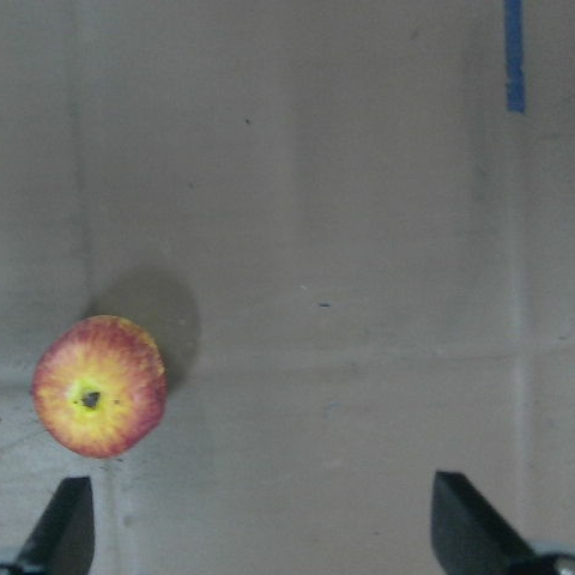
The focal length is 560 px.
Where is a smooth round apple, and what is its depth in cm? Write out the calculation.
Location: (100, 388)
Opposite edges: (50, 431), (154, 341)
Apparent size = √((154 - 50)² + (431 - 341)²) = 138 px
Real size ≈ 6.7 cm
Distance = focal length × real size / apparent size = 560 × 6.7 / 138 = 27.2 cm
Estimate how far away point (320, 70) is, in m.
0.309
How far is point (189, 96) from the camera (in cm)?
31.0
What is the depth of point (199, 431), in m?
0.327
